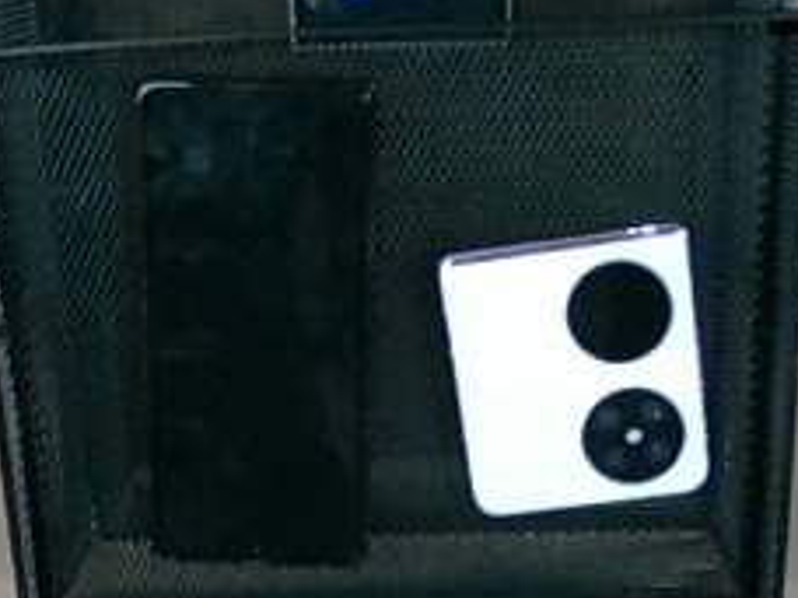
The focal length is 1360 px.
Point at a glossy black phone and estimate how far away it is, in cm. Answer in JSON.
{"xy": [257, 162], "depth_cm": 41.1}
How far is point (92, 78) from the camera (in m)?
0.408
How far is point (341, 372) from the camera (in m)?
0.435
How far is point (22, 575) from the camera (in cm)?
44.3
